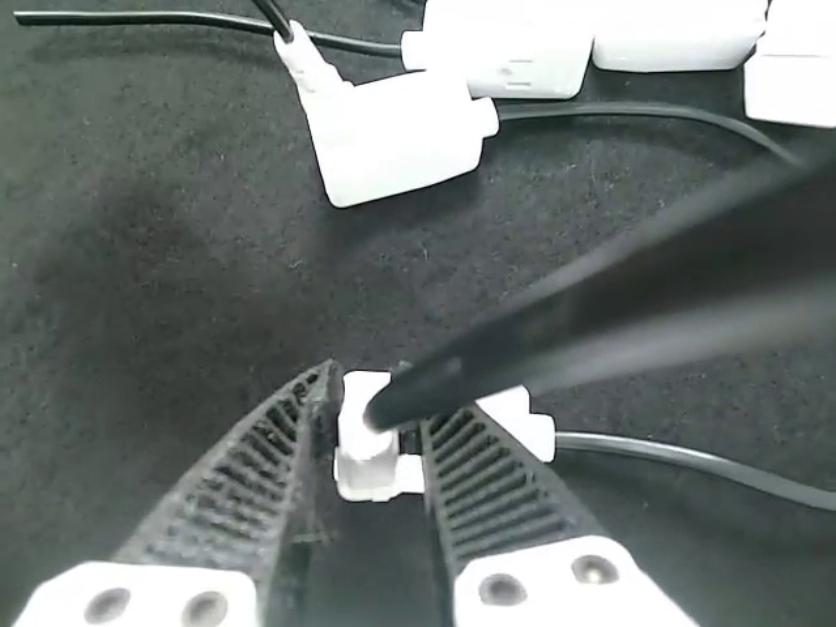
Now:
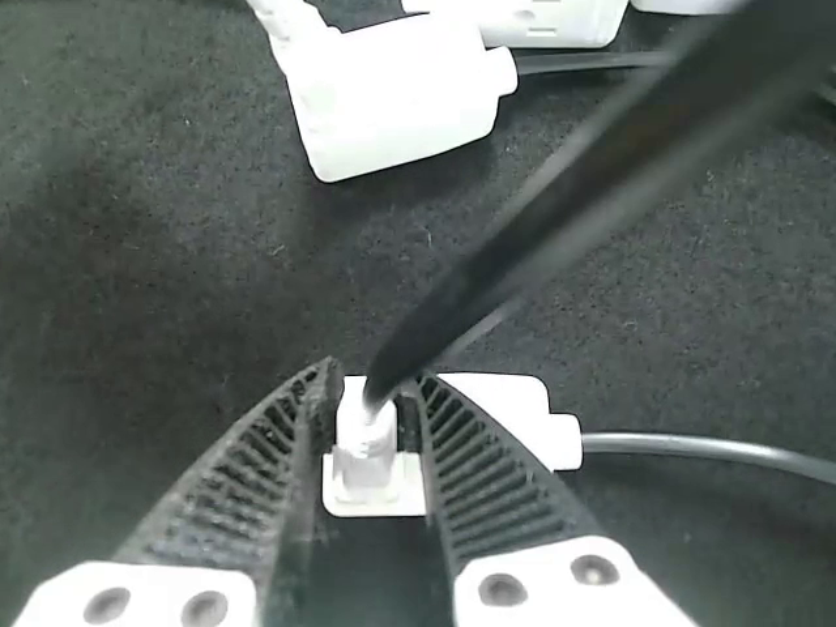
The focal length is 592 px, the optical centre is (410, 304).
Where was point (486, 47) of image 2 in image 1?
[472, 97]
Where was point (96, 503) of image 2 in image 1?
[137, 476]
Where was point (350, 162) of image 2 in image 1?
[360, 191]
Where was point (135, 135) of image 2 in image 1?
[178, 167]
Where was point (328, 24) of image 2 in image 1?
[343, 79]
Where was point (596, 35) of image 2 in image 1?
[563, 89]
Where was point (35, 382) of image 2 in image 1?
[88, 373]
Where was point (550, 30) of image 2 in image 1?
[525, 84]
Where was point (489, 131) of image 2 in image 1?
[475, 166]
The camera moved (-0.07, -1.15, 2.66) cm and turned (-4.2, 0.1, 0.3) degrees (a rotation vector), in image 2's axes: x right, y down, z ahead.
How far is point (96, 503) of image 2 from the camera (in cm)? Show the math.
Match in image 1: (137, 476)
Lens distortion: small
With the camera's turn undone = (137, 476) rotated by (4.2, -0.1, -0.3) degrees = (142, 431)
Shift in y = 431 - 503 = -72 px
Pixels from centre = 431 - 304 = 127 px
Depth = (focal length × move down - pixels from centre × move ahead) / shift = (592 × (-1.15) - 127 × 2.66) / (-72) = (-680.8 - 337.82) / (-72) = -1018.62 / (-72) = 14.1 cm
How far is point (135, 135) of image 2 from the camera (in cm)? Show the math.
Match in image 1: (178, 167)
Lens distortion: small
With the camera's turn undone = (178, 167) rotated by (4.2, -0.1, -0.3) degrees = (171, 122)
Shift in x = 171 - 135 = 36 px
Pixels from centre = 171 - 410 = -239 px
Depth = (focal length × move right - pixels from centre × move ahead) / shift = (592 × (-0.07) - (-239) × 2.66) / 36 = (-41.44 - (-635.74)) / 36 = 594.3 / 36 = 16.5 cm
